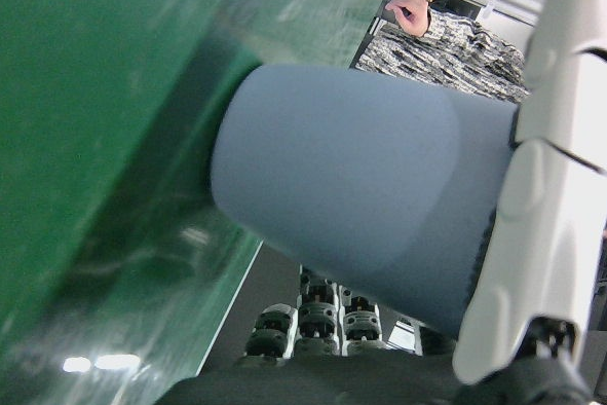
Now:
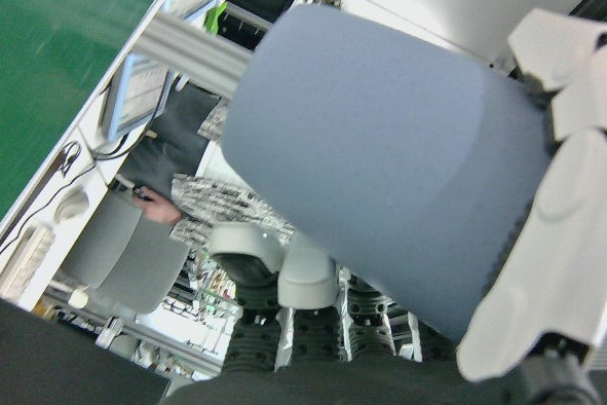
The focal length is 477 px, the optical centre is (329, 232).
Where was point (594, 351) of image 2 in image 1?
on the gripper
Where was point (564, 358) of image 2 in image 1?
on the gripper
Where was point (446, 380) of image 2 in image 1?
on the gripper
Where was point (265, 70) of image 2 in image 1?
moved
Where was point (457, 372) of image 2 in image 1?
on the gripper
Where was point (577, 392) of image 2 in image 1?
on the gripper
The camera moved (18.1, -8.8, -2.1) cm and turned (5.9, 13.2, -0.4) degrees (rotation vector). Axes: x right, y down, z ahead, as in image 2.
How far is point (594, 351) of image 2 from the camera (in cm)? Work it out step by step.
Same point in image 1: it moves with the camera, so can't triangulate
Estimated depth ≈ 6.8 cm
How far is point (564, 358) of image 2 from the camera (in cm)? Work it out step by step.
Same point in image 1: it moves with the camera, so can't triangulate
Estimated depth ≈ 6.7 cm
